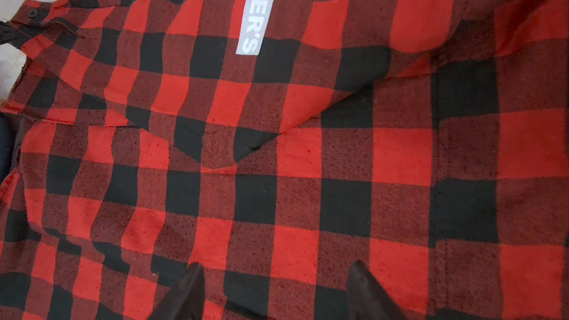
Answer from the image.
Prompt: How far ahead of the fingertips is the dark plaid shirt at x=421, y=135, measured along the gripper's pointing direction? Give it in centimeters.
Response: Approximately 9.8 centimeters.

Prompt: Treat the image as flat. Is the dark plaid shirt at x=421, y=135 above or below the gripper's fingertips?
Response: In the image, the dark plaid shirt at x=421, y=135 is above the gripper's fingertips.

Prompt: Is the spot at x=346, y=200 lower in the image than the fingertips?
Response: No.

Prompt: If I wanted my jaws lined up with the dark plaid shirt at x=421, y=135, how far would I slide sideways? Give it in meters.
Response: Just about 0.107 meters right.

